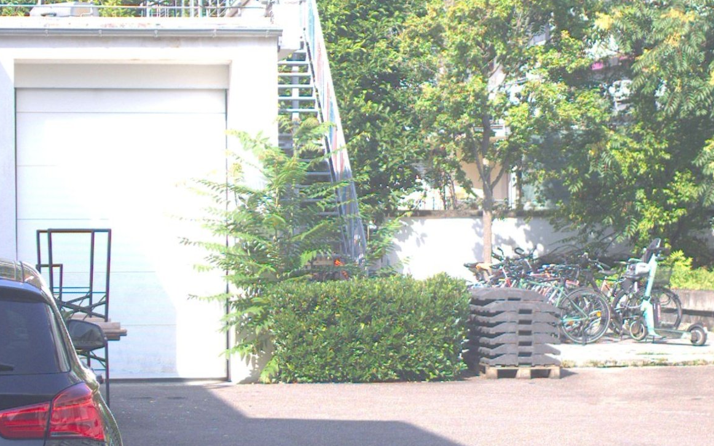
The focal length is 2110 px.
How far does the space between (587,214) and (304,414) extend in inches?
633

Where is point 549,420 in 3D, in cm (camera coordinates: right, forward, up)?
(162, 1779, -165)

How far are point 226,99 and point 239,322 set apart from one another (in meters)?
2.57

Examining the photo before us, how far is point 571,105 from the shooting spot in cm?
3019

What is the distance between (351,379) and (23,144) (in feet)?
15.2

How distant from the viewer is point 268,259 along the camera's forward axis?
23368mm

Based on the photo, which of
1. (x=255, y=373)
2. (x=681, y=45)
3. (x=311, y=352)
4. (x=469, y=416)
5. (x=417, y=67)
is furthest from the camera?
(x=417, y=67)

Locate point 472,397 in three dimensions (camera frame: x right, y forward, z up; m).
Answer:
(1.12, 20.29, -1.67)

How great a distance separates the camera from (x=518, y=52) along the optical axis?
1218 inches

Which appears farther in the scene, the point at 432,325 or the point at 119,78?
the point at 119,78

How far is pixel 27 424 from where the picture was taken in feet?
24.9

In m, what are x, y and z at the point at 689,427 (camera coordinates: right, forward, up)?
(2.68, 17.02, -1.64)

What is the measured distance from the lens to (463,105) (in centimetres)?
3082

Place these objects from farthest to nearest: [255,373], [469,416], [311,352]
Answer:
[255,373] → [311,352] → [469,416]

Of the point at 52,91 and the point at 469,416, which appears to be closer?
the point at 469,416

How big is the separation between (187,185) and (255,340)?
2.02 metres

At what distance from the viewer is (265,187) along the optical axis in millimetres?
23726

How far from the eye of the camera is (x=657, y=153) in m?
31.9

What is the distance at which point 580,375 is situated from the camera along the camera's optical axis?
23.4 m

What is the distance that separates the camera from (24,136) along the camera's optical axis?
23.4 m

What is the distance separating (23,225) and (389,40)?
13.1m

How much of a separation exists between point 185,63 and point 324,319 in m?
3.92

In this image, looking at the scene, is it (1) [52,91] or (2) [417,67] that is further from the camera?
(2) [417,67]
